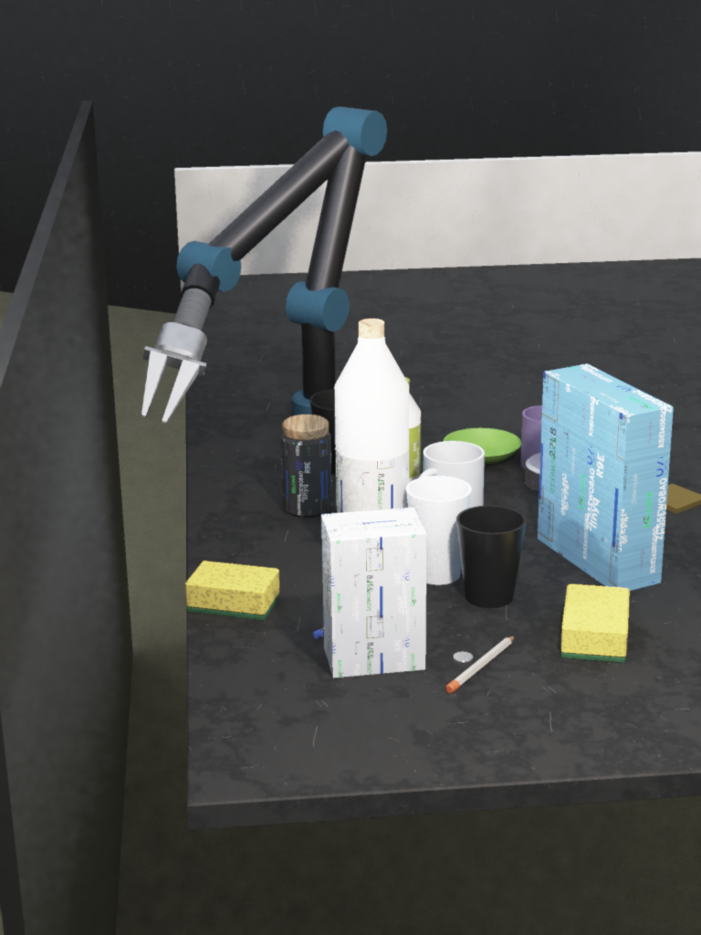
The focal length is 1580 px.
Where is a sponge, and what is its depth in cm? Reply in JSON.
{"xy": [233, 590], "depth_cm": 181.6}
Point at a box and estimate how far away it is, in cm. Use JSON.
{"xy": [374, 592], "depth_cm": 166.6}
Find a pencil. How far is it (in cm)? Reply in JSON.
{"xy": [478, 665], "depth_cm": 170.3}
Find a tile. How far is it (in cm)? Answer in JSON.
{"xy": [681, 499], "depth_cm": 211.3}
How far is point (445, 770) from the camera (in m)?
1.532
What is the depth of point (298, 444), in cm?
204.3
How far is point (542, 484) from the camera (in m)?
1.981
